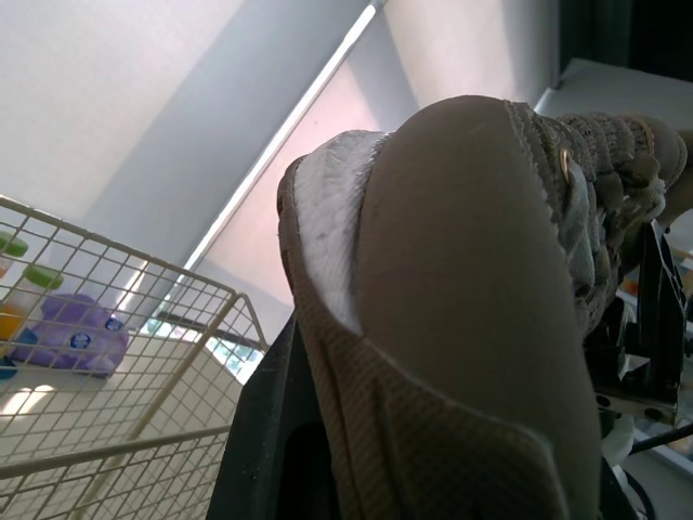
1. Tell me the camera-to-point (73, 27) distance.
around 0.642 m
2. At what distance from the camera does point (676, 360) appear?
around 0.165 m
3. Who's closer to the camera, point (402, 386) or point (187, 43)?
point (402, 386)
